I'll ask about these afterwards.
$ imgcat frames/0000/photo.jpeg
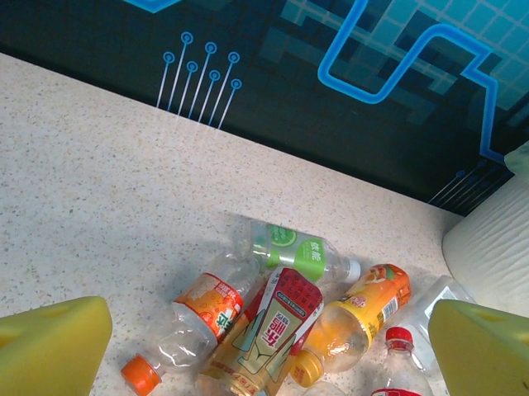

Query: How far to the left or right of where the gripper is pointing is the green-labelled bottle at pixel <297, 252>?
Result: right: 3.3 centimeters
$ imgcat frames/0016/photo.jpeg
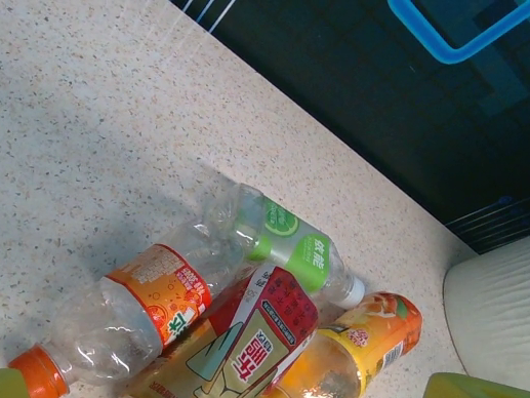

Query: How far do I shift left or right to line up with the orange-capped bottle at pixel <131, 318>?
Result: left: 5.0 centimeters
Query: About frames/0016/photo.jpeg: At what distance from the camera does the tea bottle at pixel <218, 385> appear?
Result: 21.7 centimeters
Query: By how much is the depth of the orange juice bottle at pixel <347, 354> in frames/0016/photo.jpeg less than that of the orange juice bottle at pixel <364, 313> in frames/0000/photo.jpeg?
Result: 5.1 centimeters
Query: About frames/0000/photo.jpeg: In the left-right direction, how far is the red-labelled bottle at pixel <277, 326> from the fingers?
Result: right: 0.8 centimeters
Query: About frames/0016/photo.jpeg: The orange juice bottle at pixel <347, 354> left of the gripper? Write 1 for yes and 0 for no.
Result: 0
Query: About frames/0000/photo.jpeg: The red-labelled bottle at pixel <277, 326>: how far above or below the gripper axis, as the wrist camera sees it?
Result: down: 16.5 centimeters
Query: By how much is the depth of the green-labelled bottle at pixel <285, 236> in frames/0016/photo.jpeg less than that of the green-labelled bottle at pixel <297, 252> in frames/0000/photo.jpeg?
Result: 6.7 centimeters
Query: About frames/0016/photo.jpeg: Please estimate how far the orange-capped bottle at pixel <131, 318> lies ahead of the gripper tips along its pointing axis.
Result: 10.7 centimeters
